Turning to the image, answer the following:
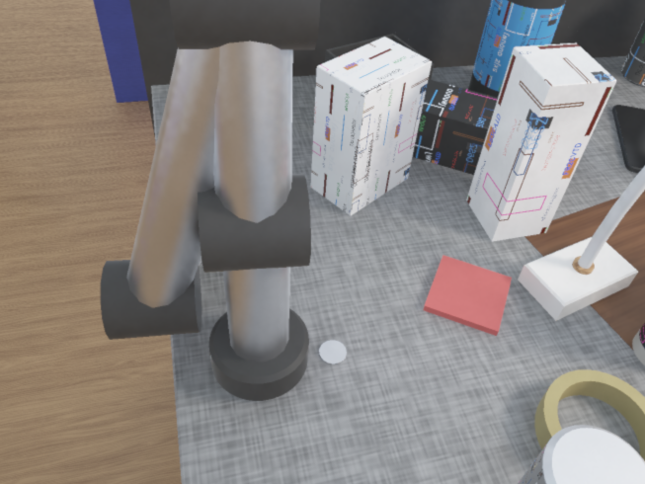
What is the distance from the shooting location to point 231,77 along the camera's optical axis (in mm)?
300

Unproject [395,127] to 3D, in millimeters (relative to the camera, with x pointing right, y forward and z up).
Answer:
(76, 606, 119)

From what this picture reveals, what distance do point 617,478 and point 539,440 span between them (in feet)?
0.469

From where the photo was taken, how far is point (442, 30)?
2.901 feet

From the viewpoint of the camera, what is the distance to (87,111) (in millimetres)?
1977

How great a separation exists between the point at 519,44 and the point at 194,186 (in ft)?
1.727

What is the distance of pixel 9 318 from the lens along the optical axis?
55.09 inches

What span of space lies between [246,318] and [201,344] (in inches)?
4.32

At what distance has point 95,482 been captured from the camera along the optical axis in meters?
1.150

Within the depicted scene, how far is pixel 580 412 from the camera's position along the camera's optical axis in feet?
1.613

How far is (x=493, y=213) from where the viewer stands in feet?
2.017

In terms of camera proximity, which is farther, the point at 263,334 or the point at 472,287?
the point at 472,287

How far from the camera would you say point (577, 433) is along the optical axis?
13.66 inches

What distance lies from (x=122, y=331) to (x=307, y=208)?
0.619ft

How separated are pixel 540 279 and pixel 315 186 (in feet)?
0.863

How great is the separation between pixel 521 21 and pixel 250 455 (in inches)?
22.72

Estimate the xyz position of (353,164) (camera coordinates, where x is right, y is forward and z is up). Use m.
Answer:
(0.031, 0.595, 0.079)

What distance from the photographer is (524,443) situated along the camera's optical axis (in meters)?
0.470

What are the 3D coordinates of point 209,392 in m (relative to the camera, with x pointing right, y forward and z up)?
(-0.093, 0.489, -0.124)
